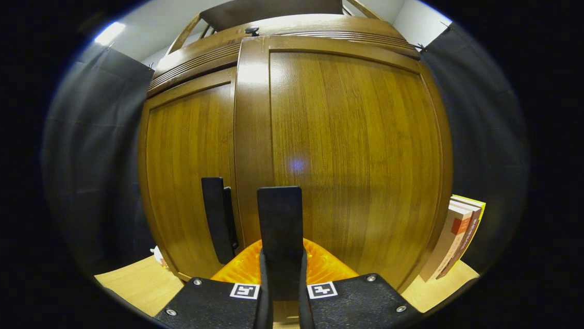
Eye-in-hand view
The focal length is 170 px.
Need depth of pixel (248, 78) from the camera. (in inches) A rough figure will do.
7
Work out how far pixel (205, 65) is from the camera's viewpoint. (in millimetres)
220
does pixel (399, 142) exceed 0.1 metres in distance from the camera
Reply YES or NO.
YES.
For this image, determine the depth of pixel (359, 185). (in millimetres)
180
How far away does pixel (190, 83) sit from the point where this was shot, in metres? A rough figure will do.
0.23
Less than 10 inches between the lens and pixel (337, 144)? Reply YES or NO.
YES.
